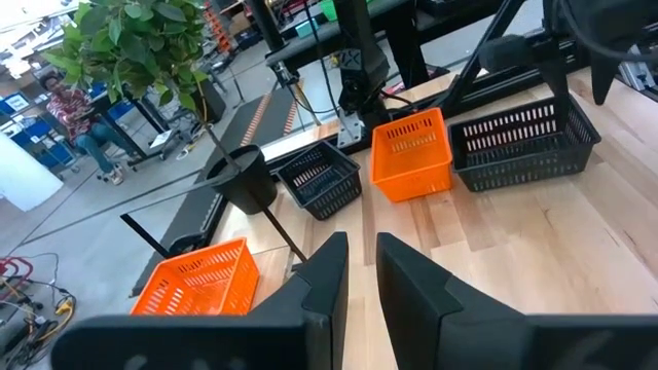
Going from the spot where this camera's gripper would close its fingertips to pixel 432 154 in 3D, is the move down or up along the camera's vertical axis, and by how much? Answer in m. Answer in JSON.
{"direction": "up", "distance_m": 0.073}

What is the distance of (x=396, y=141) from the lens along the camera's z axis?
1.890 feet

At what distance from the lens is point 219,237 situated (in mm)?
639

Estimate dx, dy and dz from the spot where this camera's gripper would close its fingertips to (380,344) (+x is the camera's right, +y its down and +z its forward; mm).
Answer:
(41, 144, 236)

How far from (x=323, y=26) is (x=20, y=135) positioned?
5355 mm

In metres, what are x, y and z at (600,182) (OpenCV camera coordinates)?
(0.302, -0.006, 0.369)

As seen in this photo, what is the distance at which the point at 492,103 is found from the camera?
571mm

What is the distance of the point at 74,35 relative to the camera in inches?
17.28

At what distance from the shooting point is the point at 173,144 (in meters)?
4.122

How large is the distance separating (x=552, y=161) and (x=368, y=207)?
0.811 feet

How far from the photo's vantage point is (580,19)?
29.9 cm

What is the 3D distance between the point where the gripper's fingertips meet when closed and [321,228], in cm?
42.1

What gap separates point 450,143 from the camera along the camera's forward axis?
46.2 cm

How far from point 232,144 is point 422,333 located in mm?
3341

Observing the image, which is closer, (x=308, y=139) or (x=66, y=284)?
(x=308, y=139)

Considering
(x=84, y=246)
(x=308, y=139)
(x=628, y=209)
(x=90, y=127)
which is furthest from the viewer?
(x=90, y=127)

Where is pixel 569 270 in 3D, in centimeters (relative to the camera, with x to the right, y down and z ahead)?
(22.8, 7.9, 31.7)

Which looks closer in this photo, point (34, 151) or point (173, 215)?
point (173, 215)

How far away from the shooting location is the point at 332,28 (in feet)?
2.930

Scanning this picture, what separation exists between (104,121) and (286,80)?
12.350ft

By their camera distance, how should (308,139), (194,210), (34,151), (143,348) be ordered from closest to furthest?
(143,348), (308,139), (194,210), (34,151)

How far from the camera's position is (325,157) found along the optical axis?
0.639 m

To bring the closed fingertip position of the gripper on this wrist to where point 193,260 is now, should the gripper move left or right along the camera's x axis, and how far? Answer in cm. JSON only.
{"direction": "left", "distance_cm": 19.8}

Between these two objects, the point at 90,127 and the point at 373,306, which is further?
the point at 90,127

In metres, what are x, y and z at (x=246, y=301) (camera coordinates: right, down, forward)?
(-0.103, 0.136, 0.398)

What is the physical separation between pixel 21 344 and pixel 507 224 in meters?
3.260

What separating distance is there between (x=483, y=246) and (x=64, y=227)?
4569 mm
